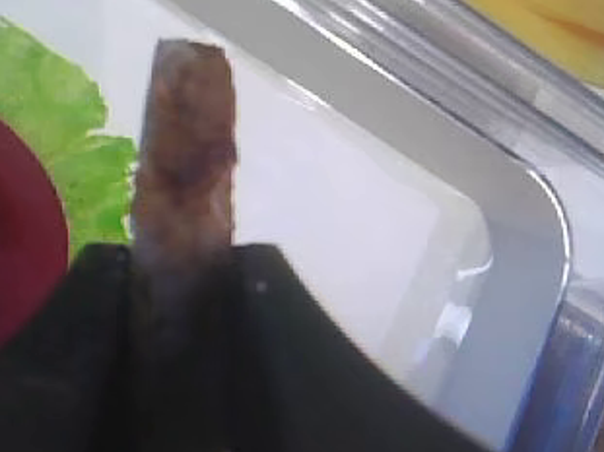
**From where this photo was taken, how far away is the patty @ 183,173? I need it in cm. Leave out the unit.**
11.3

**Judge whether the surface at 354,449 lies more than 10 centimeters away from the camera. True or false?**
False.

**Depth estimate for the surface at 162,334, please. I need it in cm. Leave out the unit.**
11.0

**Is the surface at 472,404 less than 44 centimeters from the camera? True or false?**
True.

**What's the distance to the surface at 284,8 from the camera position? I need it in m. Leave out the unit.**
0.263

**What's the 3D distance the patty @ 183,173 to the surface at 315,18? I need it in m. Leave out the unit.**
0.164

